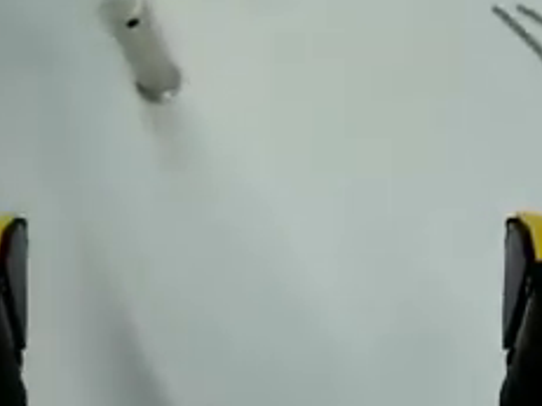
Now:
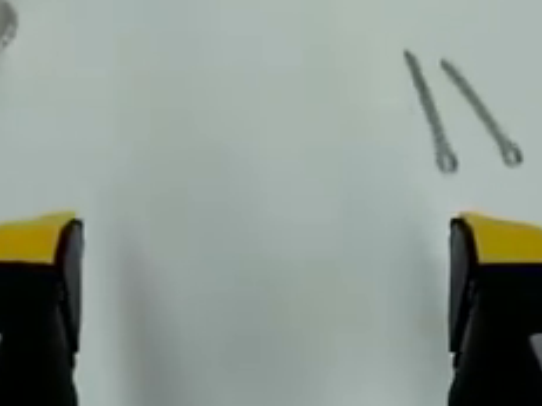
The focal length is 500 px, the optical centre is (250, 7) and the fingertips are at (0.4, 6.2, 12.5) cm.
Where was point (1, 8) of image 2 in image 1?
[166, 57]
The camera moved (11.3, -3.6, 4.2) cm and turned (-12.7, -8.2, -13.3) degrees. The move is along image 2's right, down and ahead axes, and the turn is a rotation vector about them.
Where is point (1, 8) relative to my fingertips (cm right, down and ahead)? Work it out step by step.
In image 1: (166, 57)
Lens distortion: too large to triangulate
Depth by eye ≈ 21.6 cm
Right of the camera ≈ -11.8 cm
Down from the camera ≈ 0.0 cm
Offset = (right, down, depth) − fingertips = (-11.8, 0.0, 21.6) − (0.4, 6.2, 12.5) = (-12.2, -6.2, 9.1) cm
Between the fingers? no
